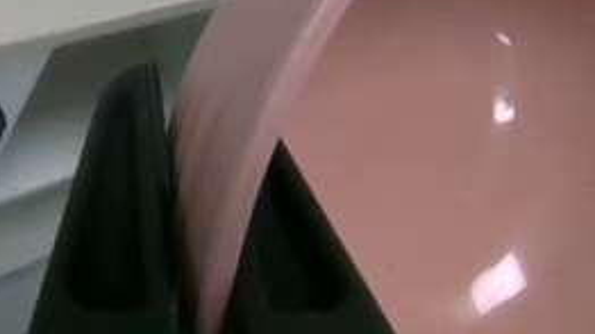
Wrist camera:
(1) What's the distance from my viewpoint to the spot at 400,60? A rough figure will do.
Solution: 16 centimeters
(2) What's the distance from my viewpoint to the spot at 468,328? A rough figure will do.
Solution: 18 centimeters
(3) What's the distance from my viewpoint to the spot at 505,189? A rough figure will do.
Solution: 18 centimeters
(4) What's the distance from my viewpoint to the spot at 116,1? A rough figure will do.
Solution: 51 centimeters
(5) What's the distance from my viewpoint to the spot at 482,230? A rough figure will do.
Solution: 19 centimeters
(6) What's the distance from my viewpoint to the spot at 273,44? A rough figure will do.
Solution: 8 centimeters
